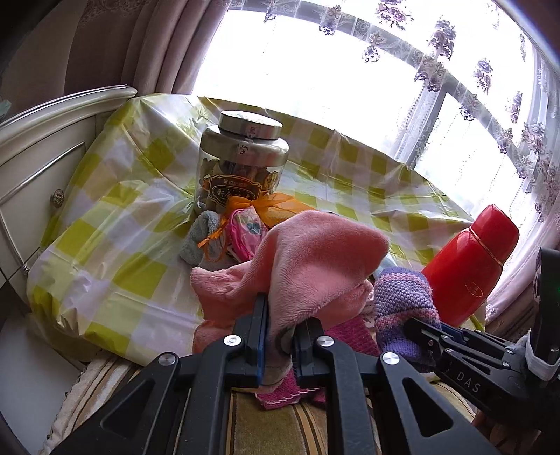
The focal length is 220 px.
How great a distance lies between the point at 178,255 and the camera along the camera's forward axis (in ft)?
0.865

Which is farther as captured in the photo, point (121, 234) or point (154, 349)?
point (121, 234)

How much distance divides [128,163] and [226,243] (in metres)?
0.246

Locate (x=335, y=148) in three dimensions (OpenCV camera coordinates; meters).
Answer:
(0.174, -0.272, 0.577)

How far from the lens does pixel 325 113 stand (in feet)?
1.928

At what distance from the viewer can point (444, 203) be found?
50.0 cm

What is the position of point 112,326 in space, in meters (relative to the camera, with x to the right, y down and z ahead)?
(-0.166, 0.086, 0.159)

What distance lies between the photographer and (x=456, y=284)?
0.766ft

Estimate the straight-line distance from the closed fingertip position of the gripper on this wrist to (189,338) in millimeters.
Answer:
120

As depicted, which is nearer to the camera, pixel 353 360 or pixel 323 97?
pixel 353 360

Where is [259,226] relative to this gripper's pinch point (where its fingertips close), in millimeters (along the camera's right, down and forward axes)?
(-19, -51, 112)

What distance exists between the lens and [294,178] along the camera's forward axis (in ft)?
1.799

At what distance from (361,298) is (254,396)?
0.130 meters

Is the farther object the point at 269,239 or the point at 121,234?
the point at 121,234

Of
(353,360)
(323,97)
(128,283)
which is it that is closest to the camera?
(353,360)

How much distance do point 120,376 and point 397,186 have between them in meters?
0.773

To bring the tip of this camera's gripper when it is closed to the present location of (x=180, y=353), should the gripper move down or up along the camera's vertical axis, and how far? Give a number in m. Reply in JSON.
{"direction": "down", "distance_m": 0.072}

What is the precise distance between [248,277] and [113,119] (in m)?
0.362

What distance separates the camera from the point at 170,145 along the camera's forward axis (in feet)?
1.125

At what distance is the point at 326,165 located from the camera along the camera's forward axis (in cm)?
58.0

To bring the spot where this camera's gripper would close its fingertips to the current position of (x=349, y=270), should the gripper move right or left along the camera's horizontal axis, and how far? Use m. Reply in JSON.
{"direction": "right", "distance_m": 0.038}

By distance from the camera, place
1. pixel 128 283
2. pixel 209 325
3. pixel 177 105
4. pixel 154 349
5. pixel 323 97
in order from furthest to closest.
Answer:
pixel 323 97 → pixel 177 105 → pixel 128 283 → pixel 154 349 → pixel 209 325

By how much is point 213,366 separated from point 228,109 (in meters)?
0.632

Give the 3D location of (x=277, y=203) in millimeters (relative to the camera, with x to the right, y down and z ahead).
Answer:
(2, -48, 276)

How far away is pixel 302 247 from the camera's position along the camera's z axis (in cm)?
10.6

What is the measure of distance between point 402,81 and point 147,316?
0.836 m

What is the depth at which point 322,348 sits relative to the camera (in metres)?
0.072
